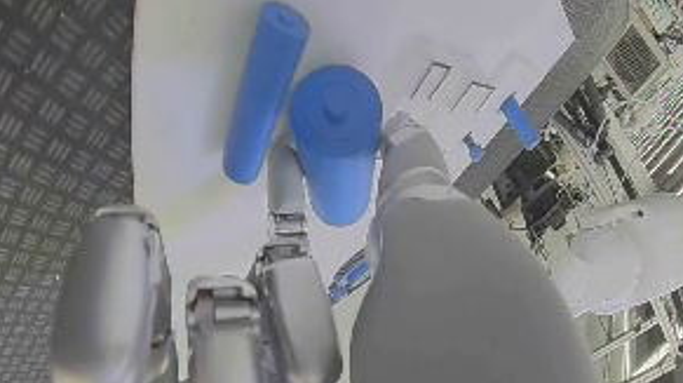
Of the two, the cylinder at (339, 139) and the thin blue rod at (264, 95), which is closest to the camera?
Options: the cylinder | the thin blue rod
the thin blue rod
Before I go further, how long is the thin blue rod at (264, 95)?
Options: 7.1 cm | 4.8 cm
4.8 cm
